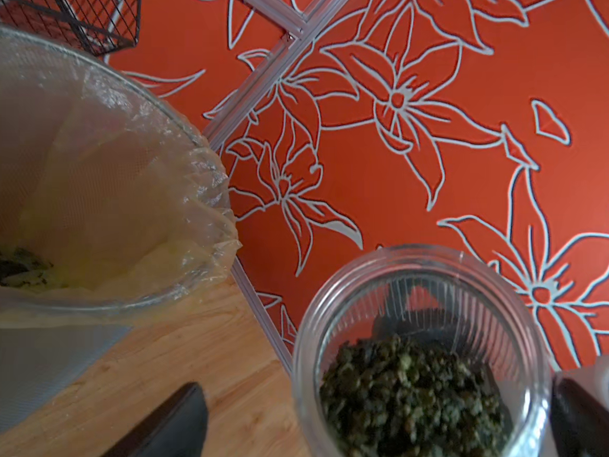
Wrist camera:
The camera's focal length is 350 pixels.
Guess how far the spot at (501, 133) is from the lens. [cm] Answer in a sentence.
The spot at (501, 133) has a depth from the camera of 53.3 cm.
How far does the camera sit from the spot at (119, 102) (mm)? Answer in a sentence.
Looking through the camera, the spot at (119, 102) is about 398 mm away.
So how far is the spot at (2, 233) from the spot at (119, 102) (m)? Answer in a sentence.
A straight line from the spot at (2, 233) to the spot at (119, 102) would be 0.218 m long.
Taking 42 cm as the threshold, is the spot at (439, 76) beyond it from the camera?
Yep
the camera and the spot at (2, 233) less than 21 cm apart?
Nope
